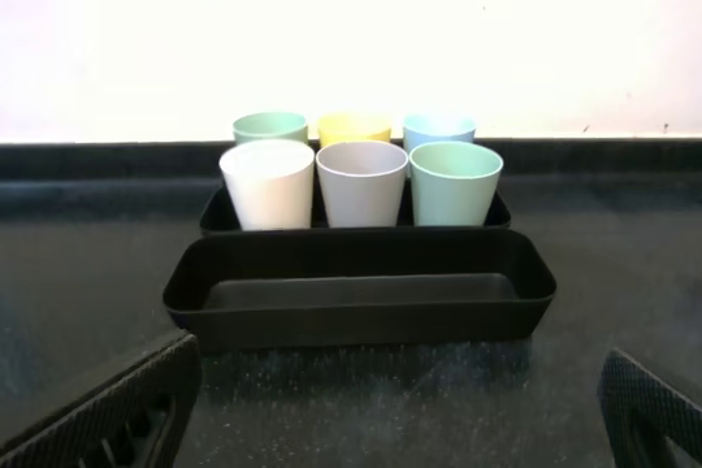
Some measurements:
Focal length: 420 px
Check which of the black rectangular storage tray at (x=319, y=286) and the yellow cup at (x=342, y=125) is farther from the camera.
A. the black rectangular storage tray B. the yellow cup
B.
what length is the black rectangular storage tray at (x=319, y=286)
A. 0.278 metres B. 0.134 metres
A.
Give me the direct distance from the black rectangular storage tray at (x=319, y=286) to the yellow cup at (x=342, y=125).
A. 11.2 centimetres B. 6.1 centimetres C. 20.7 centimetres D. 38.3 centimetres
C.
